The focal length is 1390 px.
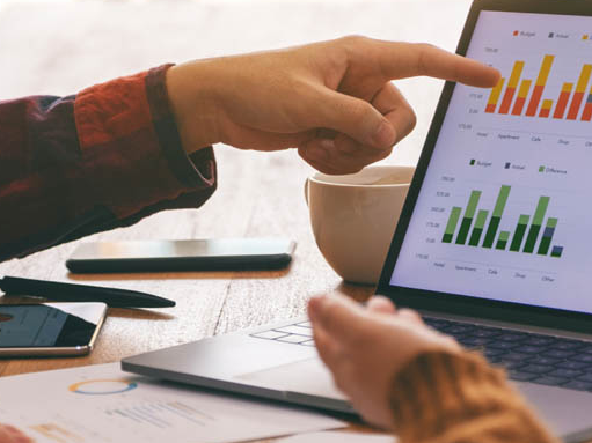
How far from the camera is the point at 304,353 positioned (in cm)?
91

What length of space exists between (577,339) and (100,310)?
35cm

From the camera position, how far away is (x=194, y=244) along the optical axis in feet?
4.04

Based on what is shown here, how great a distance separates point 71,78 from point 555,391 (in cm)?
137

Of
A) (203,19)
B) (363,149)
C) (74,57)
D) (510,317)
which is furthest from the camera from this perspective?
(203,19)

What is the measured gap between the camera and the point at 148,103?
111 cm

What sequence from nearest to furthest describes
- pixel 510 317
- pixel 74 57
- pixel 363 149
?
pixel 510 317
pixel 363 149
pixel 74 57

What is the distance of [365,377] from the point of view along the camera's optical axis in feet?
2.15

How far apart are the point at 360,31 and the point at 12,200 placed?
129 cm

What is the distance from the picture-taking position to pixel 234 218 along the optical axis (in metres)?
1.37

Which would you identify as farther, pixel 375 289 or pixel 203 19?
pixel 203 19

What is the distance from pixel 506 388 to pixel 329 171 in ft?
1.75

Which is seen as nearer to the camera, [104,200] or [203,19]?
[104,200]

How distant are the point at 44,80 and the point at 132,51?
0.28m

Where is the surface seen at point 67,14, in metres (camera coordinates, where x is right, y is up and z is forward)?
(-0.44, 0.40, 2.69)

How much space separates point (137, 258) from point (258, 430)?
1.41 feet

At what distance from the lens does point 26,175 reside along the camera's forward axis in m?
1.14

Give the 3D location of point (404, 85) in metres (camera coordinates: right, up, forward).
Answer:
(0.15, 0.19, 1.98)

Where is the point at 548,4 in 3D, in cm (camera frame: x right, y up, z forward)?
(18, 15, 99)

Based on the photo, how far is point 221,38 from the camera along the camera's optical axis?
7.78 feet

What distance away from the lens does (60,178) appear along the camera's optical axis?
3.71 feet

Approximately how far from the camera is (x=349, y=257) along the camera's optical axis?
1110 mm

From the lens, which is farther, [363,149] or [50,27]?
[50,27]
